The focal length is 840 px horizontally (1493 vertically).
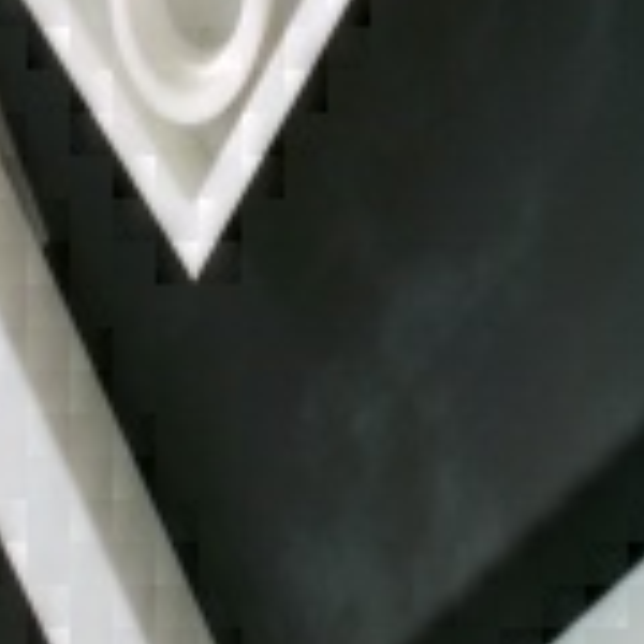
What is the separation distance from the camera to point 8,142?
208 millimetres

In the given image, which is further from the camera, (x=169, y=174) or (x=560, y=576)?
(x=560, y=576)

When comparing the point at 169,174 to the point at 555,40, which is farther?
the point at 555,40

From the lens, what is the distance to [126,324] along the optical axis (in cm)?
21.4

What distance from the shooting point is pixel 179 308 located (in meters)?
0.213

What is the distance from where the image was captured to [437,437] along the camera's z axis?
21.6cm

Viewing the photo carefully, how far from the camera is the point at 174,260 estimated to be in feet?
0.692

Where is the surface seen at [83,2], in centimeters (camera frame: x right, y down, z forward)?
(-5.1, -3.8, 17.9)

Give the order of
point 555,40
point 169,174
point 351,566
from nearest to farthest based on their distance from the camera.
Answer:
1. point 169,174
2. point 555,40
3. point 351,566

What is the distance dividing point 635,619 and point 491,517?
36mm

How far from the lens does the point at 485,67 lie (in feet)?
0.658

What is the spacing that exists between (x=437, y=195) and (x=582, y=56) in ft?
0.119

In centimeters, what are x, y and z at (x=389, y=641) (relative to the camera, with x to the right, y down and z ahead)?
(1.8, 4.8, 22.6)

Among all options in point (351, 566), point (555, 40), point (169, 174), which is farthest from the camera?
point (351, 566)

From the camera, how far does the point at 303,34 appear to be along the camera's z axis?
0.171 meters

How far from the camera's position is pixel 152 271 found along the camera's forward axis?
21.2 cm

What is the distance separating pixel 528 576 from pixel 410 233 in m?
0.060

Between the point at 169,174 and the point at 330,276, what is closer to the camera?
the point at 169,174

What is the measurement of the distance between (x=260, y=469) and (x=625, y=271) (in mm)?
92

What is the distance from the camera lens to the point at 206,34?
19.9 centimetres

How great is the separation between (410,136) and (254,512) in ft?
0.222

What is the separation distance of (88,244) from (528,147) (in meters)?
0.108

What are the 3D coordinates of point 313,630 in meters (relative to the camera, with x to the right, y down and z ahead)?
(-0.002, 0.047, 0.227)
